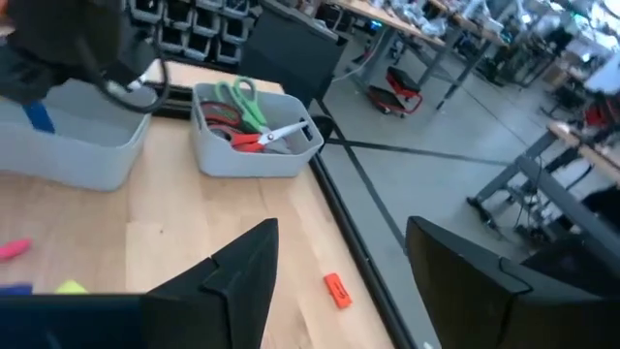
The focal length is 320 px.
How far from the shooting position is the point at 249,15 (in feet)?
6.617

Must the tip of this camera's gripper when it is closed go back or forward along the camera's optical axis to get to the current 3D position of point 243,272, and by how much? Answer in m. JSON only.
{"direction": "back", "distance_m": 0.041}

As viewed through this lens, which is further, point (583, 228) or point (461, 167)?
point (461, 167)

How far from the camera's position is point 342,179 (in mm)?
2086

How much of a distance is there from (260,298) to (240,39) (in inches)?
89.40

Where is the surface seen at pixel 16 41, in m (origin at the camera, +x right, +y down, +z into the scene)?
(-0.240, -0.110, 0.254)

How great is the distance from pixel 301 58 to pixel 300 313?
1738mm

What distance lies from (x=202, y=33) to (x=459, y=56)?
3.552m

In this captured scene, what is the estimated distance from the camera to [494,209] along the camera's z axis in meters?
2.610

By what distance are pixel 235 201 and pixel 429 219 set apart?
6.493 ft

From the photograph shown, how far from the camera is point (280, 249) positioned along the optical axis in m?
0.434

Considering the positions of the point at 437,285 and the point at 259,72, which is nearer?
the point at 437,285

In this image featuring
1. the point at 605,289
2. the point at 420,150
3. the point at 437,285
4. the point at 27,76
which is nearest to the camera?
the point at 437,285

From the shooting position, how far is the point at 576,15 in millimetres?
4396

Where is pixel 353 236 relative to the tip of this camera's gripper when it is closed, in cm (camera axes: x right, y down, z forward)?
(5.5, 7.5, 38.0)

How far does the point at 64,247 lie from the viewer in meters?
0.321

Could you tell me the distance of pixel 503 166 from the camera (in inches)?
138.48

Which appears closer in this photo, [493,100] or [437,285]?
[437,285]

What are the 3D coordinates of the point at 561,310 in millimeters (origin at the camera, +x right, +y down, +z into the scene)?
(39, 21, 48)

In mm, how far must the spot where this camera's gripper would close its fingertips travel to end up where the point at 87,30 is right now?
240

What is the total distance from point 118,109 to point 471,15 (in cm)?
343.2

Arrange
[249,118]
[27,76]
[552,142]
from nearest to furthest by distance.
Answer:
[27,76]
[249,118]
[552,142]

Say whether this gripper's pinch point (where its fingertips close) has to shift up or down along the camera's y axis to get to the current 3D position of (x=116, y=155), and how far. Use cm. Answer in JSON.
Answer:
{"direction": "up", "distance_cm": 4.2}

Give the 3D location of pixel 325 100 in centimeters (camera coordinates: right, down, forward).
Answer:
(13.4, -67.7, 279.8)

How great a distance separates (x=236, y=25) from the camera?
2055mm

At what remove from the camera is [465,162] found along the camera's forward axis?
3.127 meters

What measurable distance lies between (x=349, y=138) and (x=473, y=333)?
247.3 centimetres
